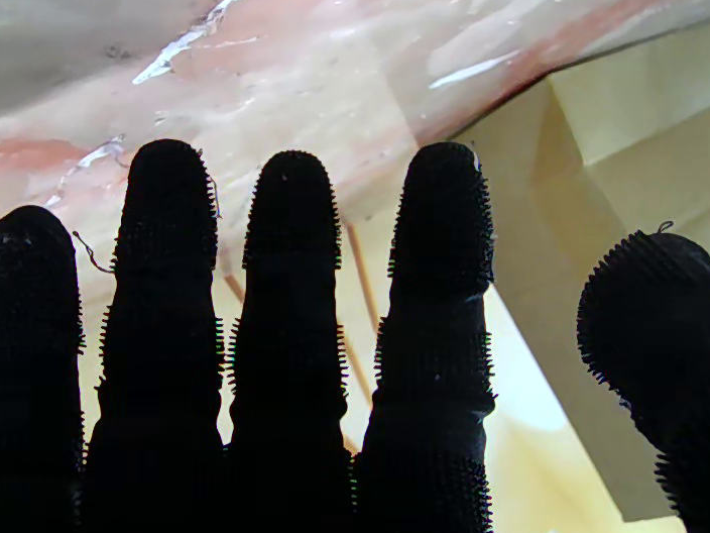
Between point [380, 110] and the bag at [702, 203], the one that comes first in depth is point [380, 110].
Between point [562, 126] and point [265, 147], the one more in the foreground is point [265, 147].
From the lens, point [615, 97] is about 32.9 cm away.
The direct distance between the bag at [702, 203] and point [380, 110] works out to 21.4 cm.
